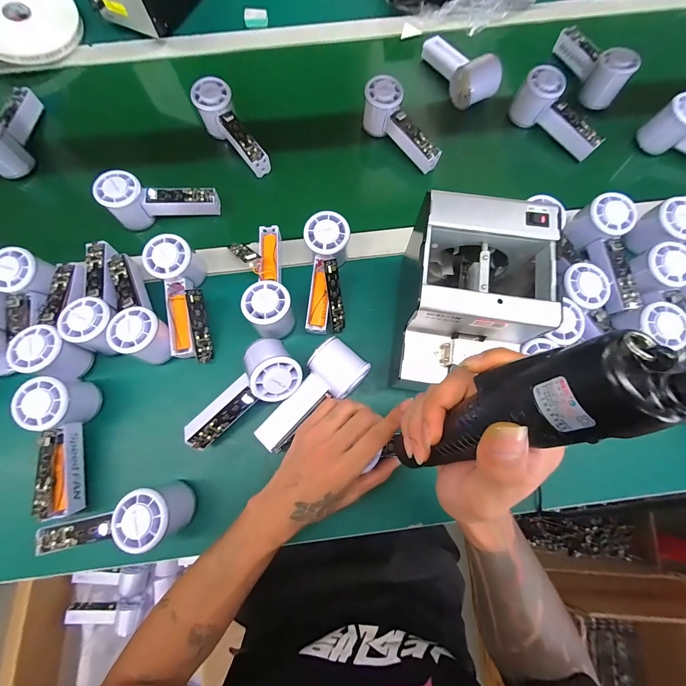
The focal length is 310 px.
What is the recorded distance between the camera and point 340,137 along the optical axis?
510 millimetres

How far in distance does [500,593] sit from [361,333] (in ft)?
0.95

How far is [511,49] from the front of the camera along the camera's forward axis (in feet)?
1.88

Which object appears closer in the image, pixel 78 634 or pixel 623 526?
pixel 78 634

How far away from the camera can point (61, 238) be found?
55.4cm

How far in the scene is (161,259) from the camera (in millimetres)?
378

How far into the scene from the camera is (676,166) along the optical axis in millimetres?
510

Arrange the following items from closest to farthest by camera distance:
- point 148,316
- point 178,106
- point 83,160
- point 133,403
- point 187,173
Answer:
point 148,316, point 133,403, point 187,173, point 83,160, point 178,106

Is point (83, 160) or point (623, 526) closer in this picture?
point (83, 160)

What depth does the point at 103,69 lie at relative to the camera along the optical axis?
1.950 ft

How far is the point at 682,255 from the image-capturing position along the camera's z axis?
0.38 metres

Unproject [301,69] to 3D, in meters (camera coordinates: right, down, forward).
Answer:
(-0.085, -0.556, 0.630)

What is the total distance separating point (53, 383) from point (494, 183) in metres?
0.68

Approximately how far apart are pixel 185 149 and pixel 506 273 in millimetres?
568

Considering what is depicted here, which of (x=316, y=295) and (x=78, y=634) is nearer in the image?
(x=316, y=295)

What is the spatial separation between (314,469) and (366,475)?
0.197 ft

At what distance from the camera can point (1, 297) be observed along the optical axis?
0.38 metres

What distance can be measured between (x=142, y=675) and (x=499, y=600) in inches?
13.51

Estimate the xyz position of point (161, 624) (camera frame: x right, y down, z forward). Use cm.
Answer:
(-18.1, 28.1, 30.9)

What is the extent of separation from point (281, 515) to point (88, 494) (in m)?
0.25

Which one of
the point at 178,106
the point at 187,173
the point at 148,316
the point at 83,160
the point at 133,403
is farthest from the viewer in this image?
the point at 178,106

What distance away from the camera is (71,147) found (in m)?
0.54

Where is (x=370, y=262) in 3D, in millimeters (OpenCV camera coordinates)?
(39, -111, 427)
